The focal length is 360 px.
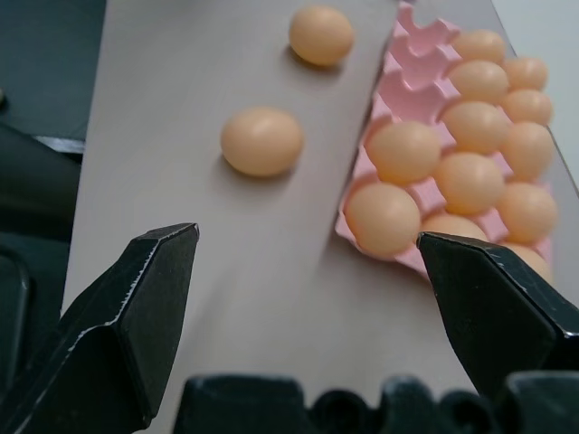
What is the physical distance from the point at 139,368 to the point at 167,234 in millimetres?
29

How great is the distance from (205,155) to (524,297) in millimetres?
185

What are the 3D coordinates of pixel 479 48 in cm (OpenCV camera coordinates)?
(15.3, -13.3, 27.8)

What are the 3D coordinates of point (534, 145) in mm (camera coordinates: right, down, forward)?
(168, -48, 238)

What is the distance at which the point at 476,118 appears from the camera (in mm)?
232

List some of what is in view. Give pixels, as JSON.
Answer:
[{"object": "carton", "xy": [412, 39]}]

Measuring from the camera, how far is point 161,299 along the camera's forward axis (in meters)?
0.072

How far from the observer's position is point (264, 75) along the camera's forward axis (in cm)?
25.8

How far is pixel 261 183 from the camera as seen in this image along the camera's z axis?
0.218m

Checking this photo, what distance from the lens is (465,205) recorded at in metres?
0.211

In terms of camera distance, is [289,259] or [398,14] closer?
[289,259]

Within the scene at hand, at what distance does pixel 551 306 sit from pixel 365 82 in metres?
0.260

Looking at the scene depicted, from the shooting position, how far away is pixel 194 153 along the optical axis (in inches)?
8.42

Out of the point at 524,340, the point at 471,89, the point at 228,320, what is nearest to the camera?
the point at 524,340

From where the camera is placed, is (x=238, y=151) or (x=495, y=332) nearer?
(x=495, y=332)

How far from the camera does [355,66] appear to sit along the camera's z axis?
0.293m

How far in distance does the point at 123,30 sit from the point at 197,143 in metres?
0.103

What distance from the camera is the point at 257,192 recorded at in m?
0.214
